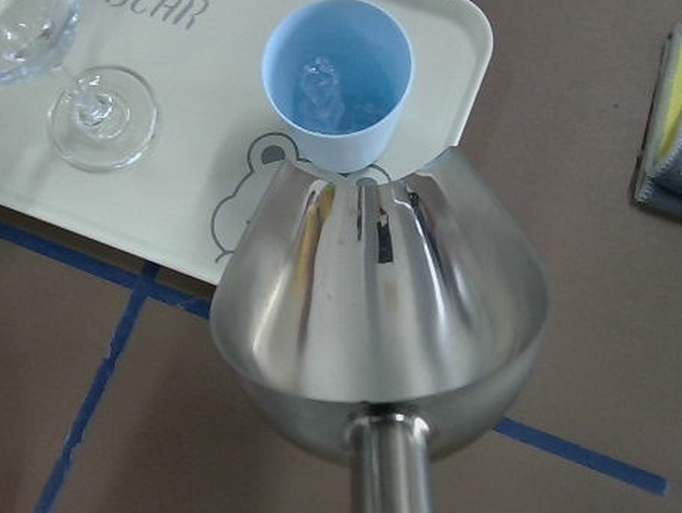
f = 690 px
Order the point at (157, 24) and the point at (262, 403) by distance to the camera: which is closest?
the point at (262, 403)
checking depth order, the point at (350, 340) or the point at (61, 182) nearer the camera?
the point at (350, 340)
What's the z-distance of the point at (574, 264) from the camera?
0.410 meters
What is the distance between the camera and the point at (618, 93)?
0.428 meters
